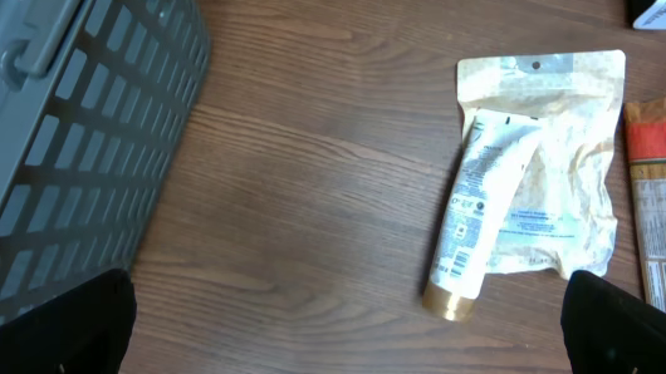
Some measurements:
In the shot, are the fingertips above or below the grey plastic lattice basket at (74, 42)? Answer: In the shot, the fingertips are below the grey plastic lattice basket at (74, 42).
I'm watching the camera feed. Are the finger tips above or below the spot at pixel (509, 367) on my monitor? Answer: The finger tips appear above the spot at pixel (509, 367) in the image.
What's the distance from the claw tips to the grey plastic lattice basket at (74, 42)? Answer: Around 18.0 centimeters, I'd say.
